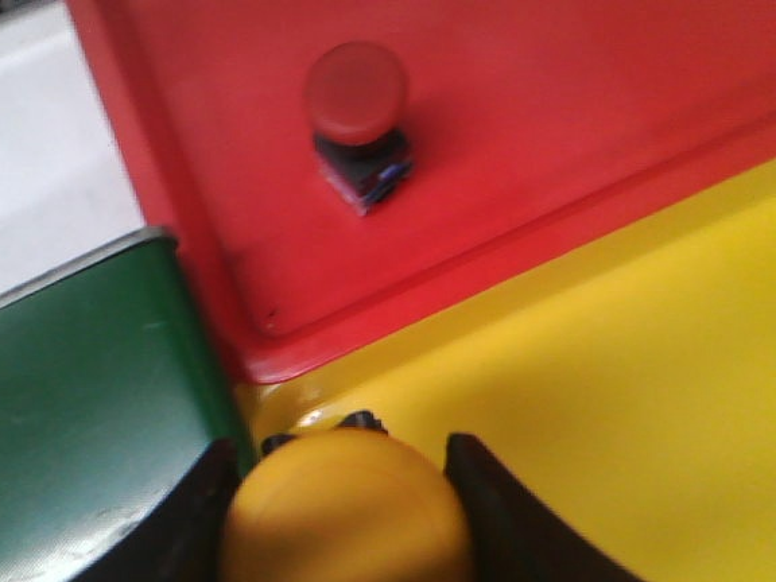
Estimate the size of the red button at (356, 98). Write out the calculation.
Physical size ≈ 3.8 cm
Edge pixels: (356, 42), (356, 144)
Size in the image = 144 - 42 = 102 px
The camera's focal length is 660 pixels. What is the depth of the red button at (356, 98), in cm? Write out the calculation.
Depth = focal length × physical size / size in the image = 660 × 3.8 / 102 = 24.6 cm
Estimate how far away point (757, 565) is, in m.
0.268
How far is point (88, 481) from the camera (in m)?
0.226
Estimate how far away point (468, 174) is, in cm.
31.1
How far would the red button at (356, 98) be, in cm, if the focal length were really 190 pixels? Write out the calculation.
Depth = focal length × physical size / size in the image = 190 × 3.8 / 102 = 7.1 cm
